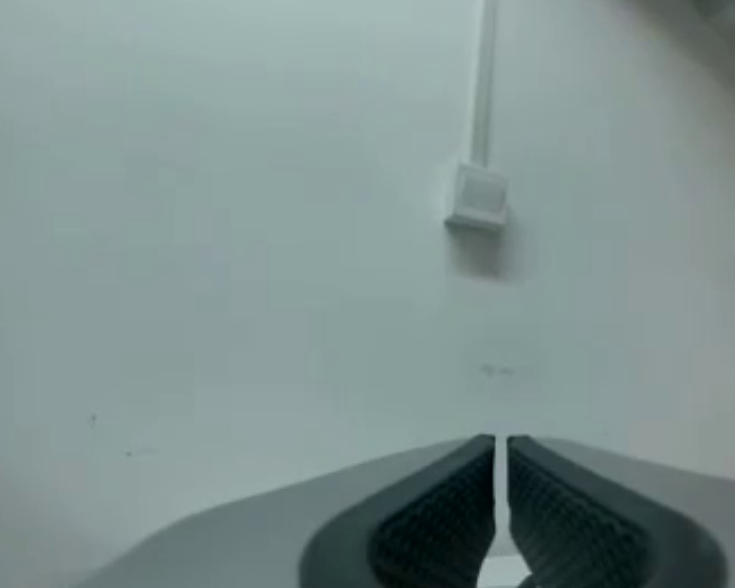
Which is the closer of the two, pixel (374, 252) or pixel (670, 118)? Tell me briefly.
Closer: pixel (374, 252)
Depth estimate for pixel (731, 39), please. Tell me briefly.
Somewhere near 27.0 inches.
Camera distance of pixel (234, 68)? Tell me briefly.
18.2 inches, roughly.
Is the camera more than 9 inches away from pixel (534, 317)? Reply YES or NO.
YES
am i right that pixel (625, 487) is further from camera than pixel (661, 408)
Reply YES or NO.
NO
